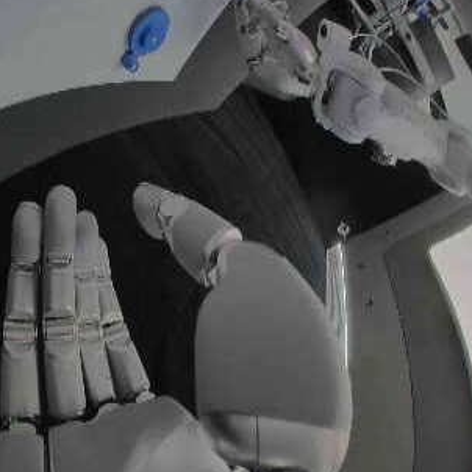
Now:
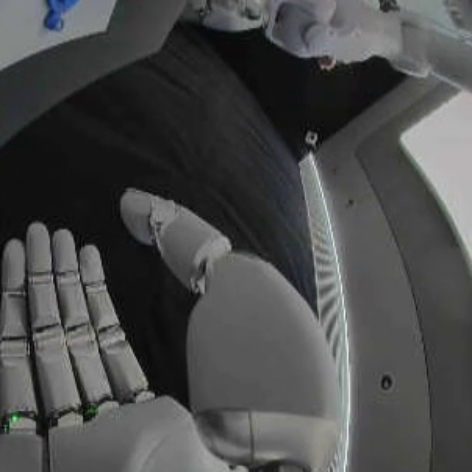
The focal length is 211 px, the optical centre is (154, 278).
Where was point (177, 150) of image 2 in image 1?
[214, 207]
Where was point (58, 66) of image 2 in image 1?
[125, 100]
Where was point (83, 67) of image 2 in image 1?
[147, 107]
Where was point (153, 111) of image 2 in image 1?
[199, 163]
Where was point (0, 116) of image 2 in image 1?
[64, 127]
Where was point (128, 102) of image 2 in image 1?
[178, 146]
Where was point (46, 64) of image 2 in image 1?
[115, 95]
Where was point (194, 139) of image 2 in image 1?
[232, 201]
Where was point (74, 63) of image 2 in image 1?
[140, 101]
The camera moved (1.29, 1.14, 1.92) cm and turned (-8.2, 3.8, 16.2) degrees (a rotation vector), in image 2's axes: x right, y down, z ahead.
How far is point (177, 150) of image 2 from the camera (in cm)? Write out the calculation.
In image 1: (214, 207)
Lens distortion: too large to triangulate
Estimated depth ≈ 107.5 cm
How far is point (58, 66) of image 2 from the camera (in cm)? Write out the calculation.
In image 1: (125, 100)
Lens distortion: too large to triangulate
Estimated depth ≈ 25.8 cm
